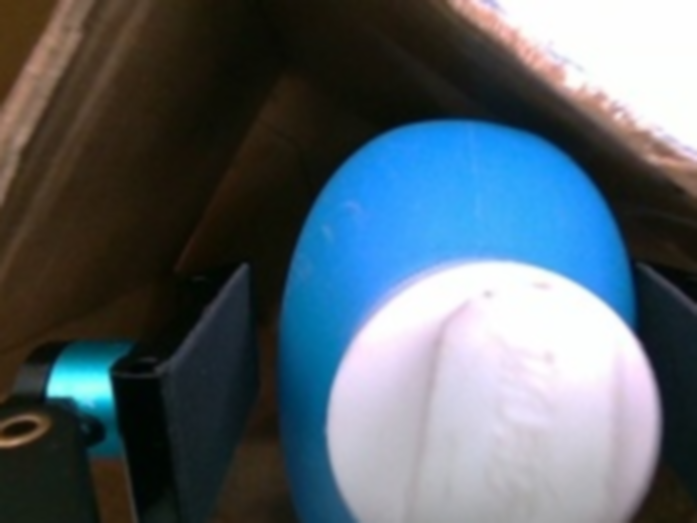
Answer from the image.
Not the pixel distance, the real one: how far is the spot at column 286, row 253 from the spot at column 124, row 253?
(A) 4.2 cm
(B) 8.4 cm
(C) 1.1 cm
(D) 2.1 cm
(B)
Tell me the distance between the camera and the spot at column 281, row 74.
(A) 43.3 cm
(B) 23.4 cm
(B)
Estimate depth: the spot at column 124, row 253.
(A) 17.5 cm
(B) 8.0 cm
(A)
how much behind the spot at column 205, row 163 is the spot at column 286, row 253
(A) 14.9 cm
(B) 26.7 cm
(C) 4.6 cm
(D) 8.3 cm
(C)
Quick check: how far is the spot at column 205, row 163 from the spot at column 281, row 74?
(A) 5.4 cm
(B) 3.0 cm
(A)
